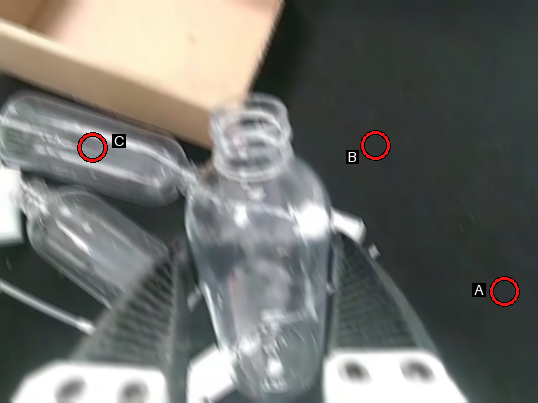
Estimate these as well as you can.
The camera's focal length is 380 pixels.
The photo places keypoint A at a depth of 264 mm.
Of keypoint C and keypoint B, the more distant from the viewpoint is keypoint B.
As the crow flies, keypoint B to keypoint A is 135 mm.
